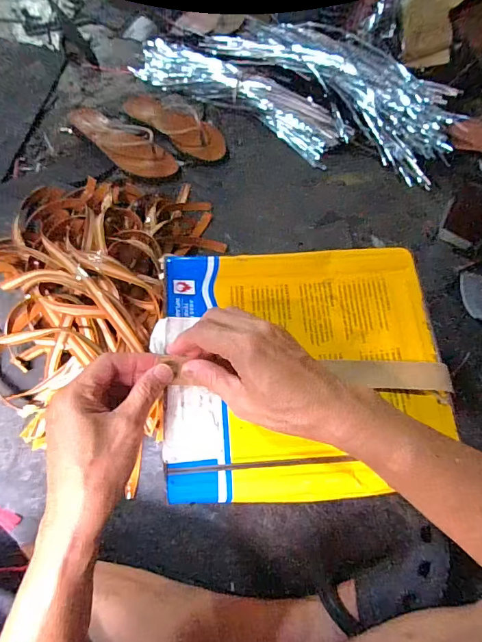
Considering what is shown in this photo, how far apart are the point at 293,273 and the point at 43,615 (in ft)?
1.076

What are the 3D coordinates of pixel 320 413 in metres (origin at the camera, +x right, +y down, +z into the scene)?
(0.057, 0.066, 0.279)

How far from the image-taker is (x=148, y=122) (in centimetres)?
80.6

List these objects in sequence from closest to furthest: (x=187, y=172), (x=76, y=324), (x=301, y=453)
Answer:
(x=301, y=453), (x=76, y=324), (x=187, y=172)

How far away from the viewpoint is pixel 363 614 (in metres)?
0.433

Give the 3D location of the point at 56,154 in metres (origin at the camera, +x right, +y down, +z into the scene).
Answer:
(-0.364, -0.329, 0.770)

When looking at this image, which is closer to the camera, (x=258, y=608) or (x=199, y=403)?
(x=199, y=403)

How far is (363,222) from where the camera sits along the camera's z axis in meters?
0.758

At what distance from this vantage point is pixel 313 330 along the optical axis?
1.244ft

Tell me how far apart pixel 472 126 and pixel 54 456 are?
106.3cm

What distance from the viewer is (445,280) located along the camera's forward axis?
2.358 ft

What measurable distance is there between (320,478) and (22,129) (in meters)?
0.843

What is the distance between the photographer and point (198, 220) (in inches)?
28.10

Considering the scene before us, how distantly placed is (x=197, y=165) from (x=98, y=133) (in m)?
0.200

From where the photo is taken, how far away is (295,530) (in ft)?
1.667

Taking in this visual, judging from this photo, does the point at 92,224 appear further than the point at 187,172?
No

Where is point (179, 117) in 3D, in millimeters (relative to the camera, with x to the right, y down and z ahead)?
(-128, -420, 806)

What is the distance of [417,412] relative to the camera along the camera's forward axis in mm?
346

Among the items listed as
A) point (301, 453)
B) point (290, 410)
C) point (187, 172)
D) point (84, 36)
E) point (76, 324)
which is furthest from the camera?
point (84, 36)

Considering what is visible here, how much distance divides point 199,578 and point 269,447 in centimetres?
27.1

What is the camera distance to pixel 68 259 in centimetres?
55.0

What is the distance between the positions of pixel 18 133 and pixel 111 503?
78.6 centimetres

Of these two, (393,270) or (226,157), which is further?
(226,157)
